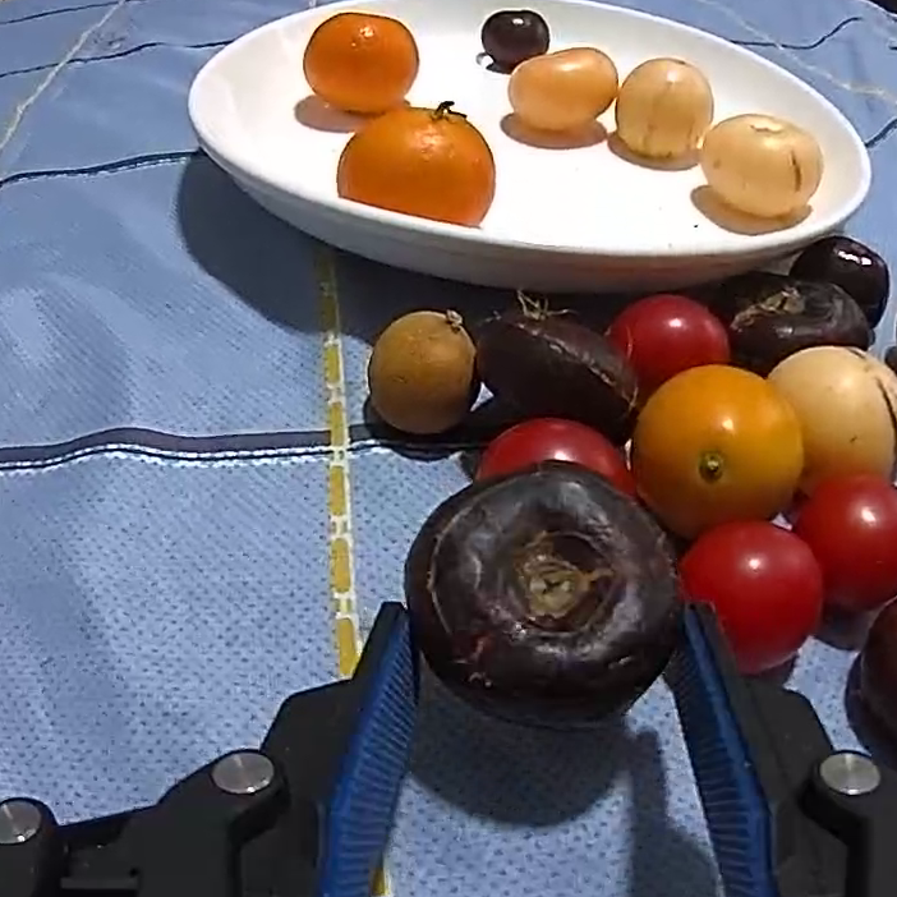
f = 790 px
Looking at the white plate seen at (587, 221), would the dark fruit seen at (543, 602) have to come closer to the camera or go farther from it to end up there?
farther
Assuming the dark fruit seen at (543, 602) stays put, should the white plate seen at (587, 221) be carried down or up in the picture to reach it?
down
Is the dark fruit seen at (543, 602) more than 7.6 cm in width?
no
